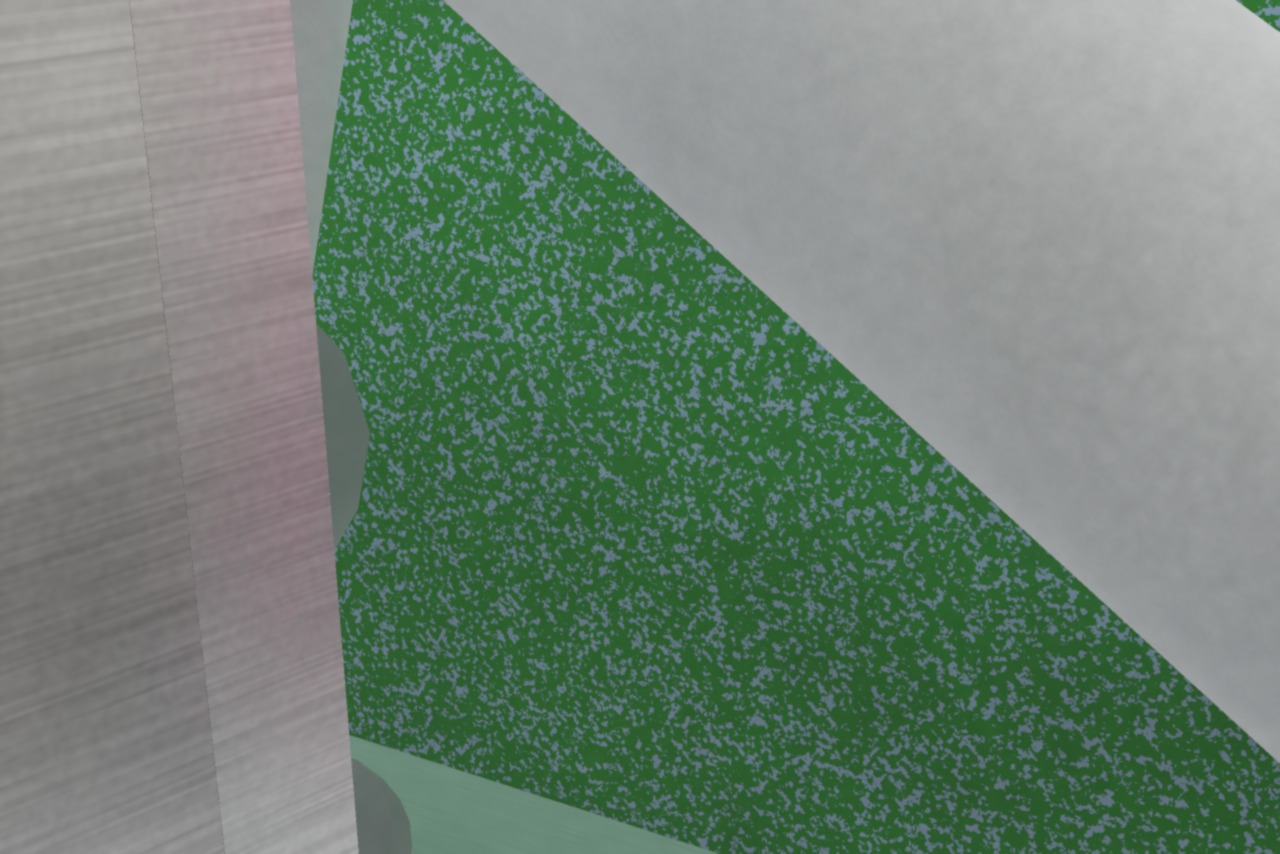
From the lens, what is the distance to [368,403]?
0.66 m

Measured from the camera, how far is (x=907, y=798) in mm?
597

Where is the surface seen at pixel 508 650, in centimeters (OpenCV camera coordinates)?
(-4.8, 8.2, 66.7)

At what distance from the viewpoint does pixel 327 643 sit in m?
0.14

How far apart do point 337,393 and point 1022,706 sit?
0.904 ft

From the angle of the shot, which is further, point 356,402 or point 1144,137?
point 356,402

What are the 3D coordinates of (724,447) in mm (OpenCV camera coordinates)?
(27, 7, 590)

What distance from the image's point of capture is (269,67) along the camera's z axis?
0.416ft

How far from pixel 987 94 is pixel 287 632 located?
102 millimetres

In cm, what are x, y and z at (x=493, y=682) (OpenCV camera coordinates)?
(-5.5, 9.5, 67.6)

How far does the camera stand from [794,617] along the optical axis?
59.7 centimetres

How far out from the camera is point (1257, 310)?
185mm

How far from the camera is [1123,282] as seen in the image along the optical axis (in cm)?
19.1

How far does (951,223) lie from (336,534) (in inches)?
8.28

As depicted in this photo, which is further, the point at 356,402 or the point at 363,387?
the point at 363,387

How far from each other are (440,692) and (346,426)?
32.7 centimetres

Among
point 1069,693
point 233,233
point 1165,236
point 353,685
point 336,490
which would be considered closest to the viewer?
point 233,233

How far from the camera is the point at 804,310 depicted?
0.23 metres

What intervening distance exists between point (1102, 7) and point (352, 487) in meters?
0.23

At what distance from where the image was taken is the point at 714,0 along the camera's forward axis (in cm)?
21.4

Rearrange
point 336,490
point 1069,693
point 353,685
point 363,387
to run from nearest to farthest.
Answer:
1. point 336,490
2. point 1069,693
3. point 363,387
4. point 353,685

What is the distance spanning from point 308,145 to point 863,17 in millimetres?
140

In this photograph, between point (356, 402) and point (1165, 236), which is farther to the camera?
point (356, 402)
